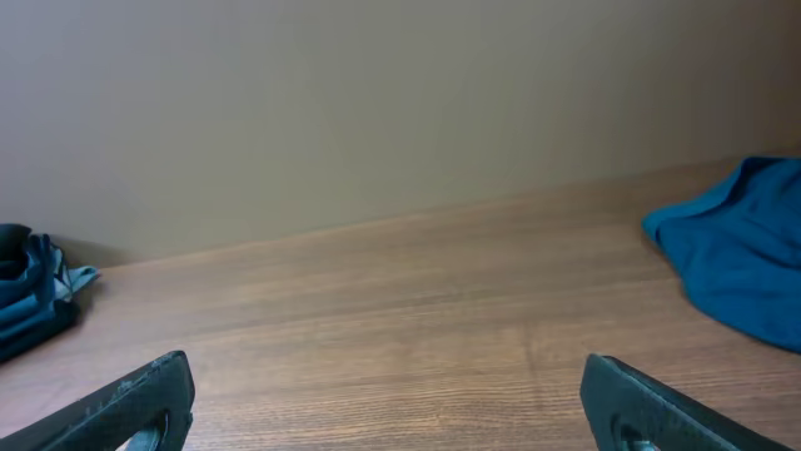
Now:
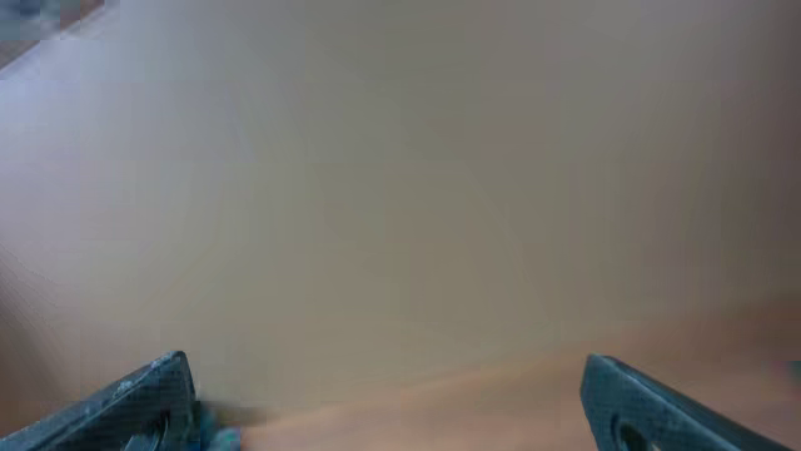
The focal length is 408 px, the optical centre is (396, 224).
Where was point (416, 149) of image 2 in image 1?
out of view
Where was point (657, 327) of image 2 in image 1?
[545, 190]
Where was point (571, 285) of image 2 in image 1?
[475, 137]
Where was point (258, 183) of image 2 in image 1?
out of view
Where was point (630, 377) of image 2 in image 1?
on the gripper
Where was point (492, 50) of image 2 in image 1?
out of view
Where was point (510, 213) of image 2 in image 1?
[426, 46]
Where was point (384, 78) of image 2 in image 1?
out of view
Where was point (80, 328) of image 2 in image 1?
out of view
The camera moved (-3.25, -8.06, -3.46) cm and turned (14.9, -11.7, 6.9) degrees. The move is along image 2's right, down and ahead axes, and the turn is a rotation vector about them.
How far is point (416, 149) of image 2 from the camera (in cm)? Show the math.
Same point in image 1: out of view, so can't triangulate
Depth ≈ 56.2 cm
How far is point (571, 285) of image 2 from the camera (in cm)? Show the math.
Same point in image 1: (475, 137)
Lens distortion: small
Corrected for the turn = (475, 137) rotated by (-14.9, 11.7, -6.9) degrees = (558, 228)
Shift in y = 228 − 285 = -57 px
Pixels from centre = 228 − 224 = 4 px
Depth = (focal length × move down − pixels from centre × move ahead) ÷ shift = (408 × (-8.06) − 4 × (-3.46)) ÷ (-57) = (-3288.48 − (-13.84)) ÷ (-57) = -3274.64 ÷ (-57) = 57.4 cm
